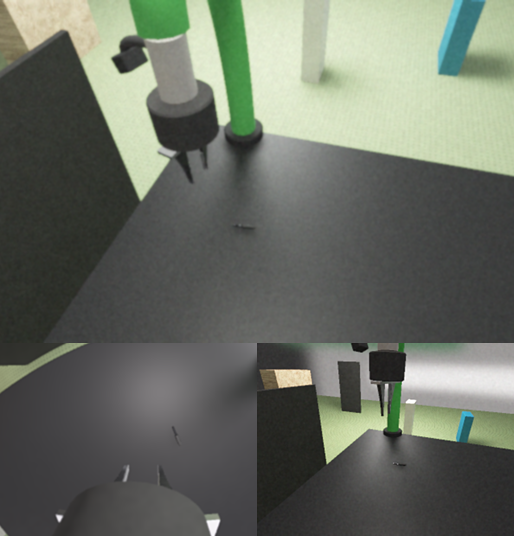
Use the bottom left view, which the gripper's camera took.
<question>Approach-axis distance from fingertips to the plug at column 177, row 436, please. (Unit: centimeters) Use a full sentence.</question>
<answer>The approach depth from the fingertips to the plug at column 177, row 436 is about 16.5 centimeters.</answer>
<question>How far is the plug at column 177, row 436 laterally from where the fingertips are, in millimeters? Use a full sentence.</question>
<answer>The lateral move that lines the hand up with the plug at column 177, row 436 is 54 millimeters right.</answer>
